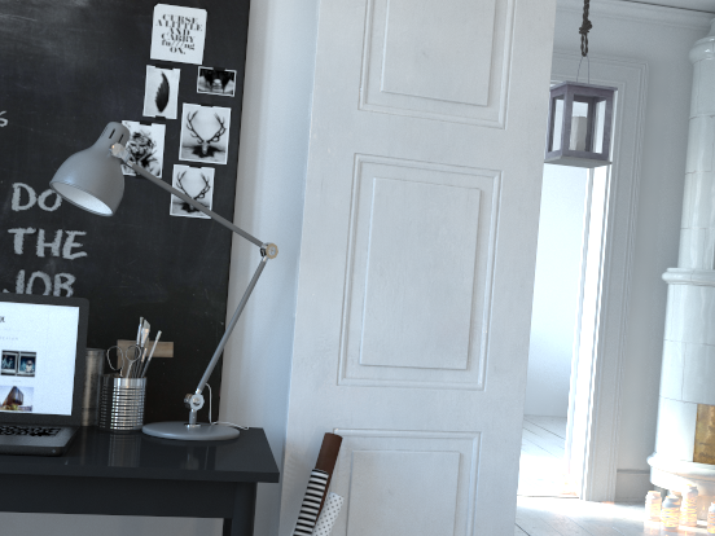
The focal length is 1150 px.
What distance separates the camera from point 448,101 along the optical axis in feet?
10.1

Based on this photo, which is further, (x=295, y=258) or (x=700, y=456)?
(x=700, y=456)

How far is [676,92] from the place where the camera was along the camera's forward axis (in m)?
6.46

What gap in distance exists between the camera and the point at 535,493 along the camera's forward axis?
252 inches

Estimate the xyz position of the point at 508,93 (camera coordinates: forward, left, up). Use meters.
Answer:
(3.13, -0.41, 0.48)

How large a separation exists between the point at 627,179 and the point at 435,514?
372cm

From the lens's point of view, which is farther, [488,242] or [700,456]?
[700,456]

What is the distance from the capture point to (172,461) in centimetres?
242

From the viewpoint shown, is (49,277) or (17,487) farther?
(49,277)

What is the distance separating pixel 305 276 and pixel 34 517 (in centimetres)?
94

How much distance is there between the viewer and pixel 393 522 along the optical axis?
305 cm

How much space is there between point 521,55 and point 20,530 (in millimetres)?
1826

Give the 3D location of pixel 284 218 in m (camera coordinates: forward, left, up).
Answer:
(3.14, 0.19, 0.13)

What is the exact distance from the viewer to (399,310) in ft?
10.00

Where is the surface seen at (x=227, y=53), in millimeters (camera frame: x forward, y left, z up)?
(3062, 336, 559)

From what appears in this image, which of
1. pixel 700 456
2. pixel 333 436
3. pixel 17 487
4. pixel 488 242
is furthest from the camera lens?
pixel 700 456

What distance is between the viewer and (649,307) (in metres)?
6.45

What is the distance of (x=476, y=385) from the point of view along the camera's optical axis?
123 inches

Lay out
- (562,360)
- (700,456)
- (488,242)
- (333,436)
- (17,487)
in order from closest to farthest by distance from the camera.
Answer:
1. (17,487)
2. (333,436)
3. (488,242)
4. (700,456)
5. (562,360)

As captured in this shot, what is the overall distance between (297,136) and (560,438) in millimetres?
6330

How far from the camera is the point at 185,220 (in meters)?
3.05

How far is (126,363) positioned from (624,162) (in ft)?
13.6

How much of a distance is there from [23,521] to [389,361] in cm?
103
